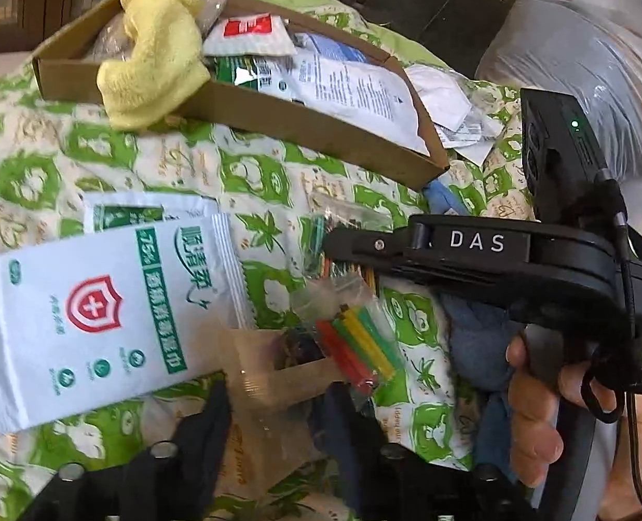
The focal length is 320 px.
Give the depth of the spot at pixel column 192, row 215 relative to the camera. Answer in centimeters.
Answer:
approximately 14.3 cm
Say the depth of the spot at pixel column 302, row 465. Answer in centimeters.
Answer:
approximately 11.9 cm
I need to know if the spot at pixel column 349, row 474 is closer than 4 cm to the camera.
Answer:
no
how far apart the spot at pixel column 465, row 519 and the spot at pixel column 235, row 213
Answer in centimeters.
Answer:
approximately 16.4 cm
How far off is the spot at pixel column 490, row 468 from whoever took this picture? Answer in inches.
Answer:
approximately 2.6 in
